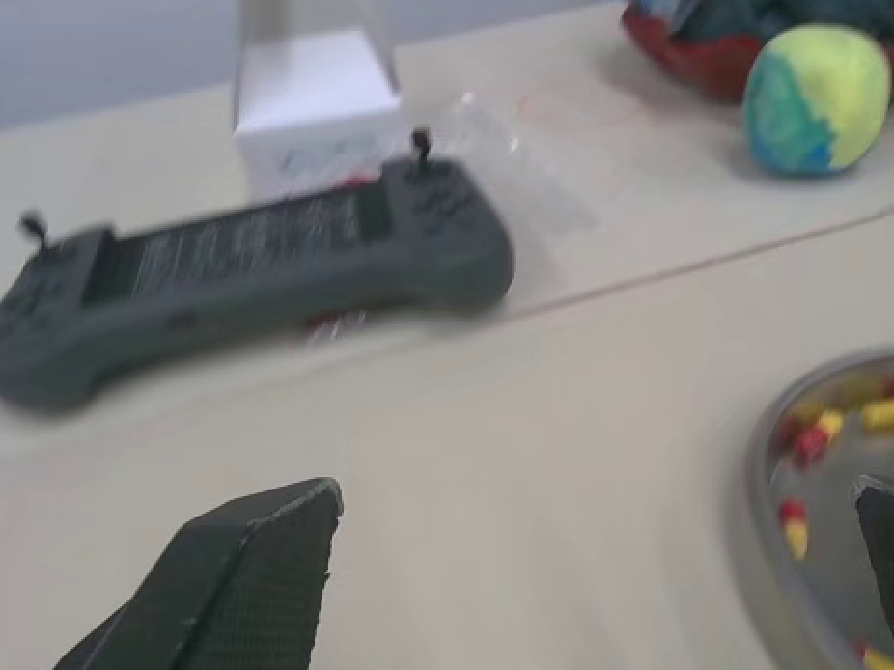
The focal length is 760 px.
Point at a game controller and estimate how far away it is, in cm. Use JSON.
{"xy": [242, 280], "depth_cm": 30.1}
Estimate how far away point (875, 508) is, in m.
0.095
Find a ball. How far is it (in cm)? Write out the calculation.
Location: (815, 99)
Edge pixels: (817, 24), (817, 176)
Span in pixels = 176 - 24 = 152 px
Real span ~ 6.9 cm
Depth = focal length * real span / span in pixels = 760 * 6.9 / 152 = 34.5 cm
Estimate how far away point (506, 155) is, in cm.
37.5
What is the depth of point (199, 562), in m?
0.070
